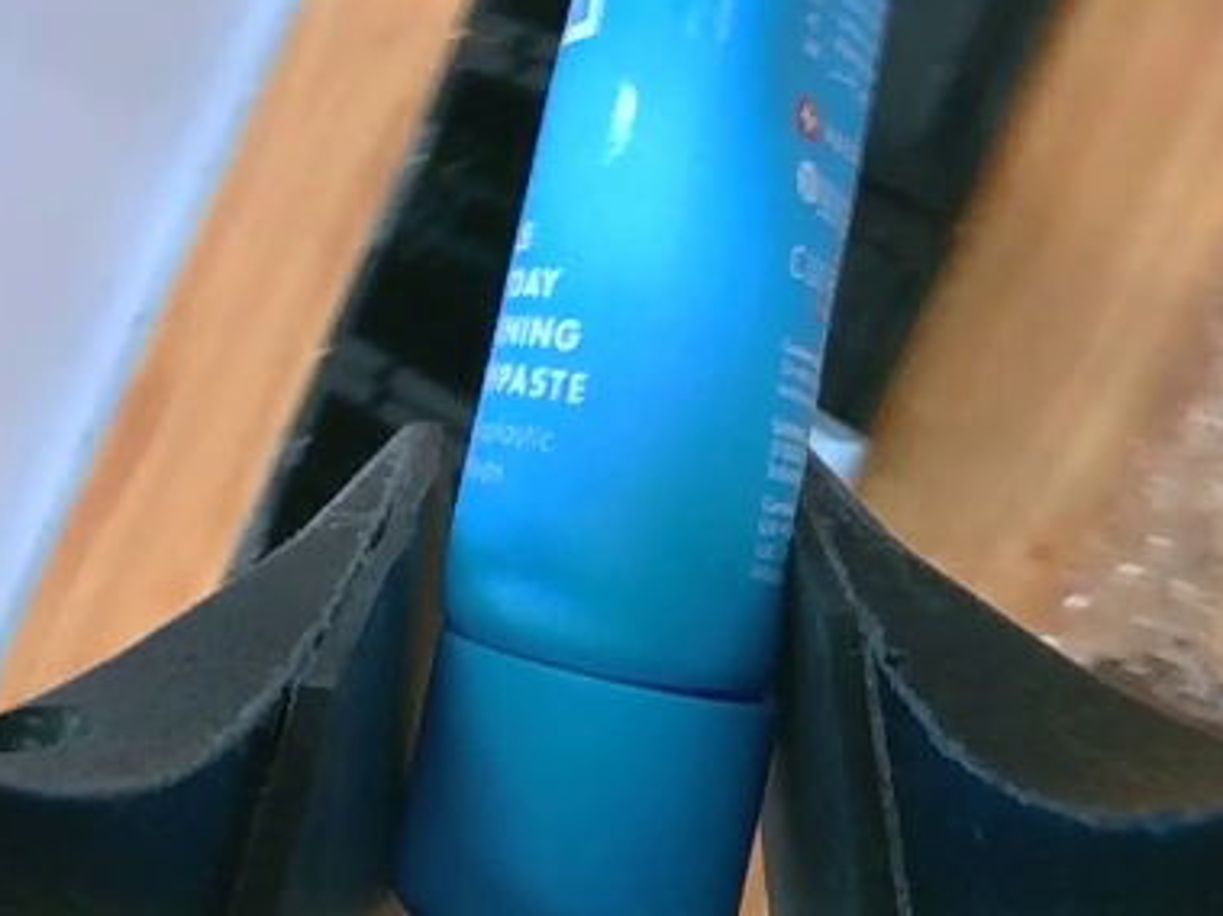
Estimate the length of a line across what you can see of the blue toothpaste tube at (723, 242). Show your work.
Physical size ≈ 2.6 cm
Edges: (523, 208), (838, 262)
Size in pixels = √((838 − 523)² + (262 − 208)²) = 320 px
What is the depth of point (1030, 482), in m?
0.423
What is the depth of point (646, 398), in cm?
10.3
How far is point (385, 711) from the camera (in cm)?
9.9
